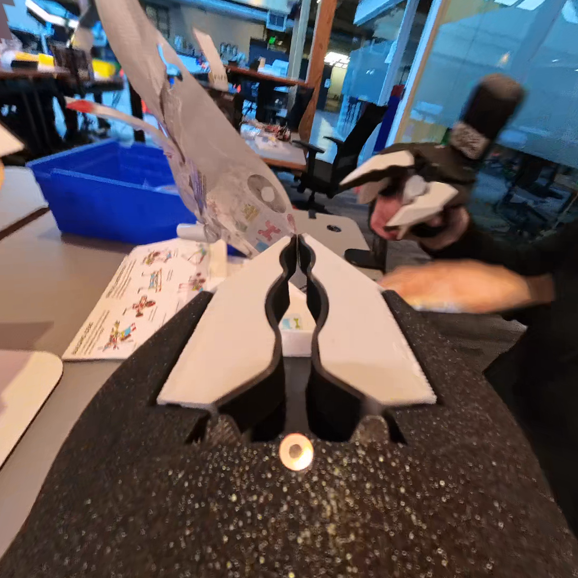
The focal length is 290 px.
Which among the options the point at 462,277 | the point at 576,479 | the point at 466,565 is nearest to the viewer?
the point at 466,565

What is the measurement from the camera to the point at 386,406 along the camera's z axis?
6.4 cm

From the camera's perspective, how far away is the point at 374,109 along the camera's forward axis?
180.4 cm

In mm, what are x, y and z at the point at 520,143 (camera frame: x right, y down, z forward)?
(1690, -1069, 1945)

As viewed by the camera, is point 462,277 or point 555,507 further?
point 462,277

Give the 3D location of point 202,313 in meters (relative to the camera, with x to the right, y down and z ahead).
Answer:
(-0.026, 0.007, 0.089)

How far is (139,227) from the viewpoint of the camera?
0.44 meters

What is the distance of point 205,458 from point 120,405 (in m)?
0.03

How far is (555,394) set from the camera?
1.072ft

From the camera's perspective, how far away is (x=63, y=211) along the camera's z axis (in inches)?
16.83

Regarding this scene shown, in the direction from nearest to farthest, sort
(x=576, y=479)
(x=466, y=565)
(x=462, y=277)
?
(x=466, y=565) < (x=576, y=479) < (x=462, y=277)

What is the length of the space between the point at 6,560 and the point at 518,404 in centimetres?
46.1

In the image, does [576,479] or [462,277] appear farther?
[462,277]

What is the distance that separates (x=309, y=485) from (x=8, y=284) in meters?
0.45

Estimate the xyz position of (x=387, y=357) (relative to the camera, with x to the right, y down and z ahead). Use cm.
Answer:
(2.5, 1.7, 7.4)

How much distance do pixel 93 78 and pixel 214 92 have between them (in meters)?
1.80

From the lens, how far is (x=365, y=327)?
0.08m

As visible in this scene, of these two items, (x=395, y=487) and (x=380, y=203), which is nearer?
(x=395, y=487)

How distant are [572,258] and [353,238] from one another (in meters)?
0.35

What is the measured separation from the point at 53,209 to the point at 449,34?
4156 millimetres

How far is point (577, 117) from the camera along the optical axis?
157.5 cm

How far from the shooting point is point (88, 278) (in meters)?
0.39

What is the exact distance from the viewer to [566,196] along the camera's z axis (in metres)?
2.57
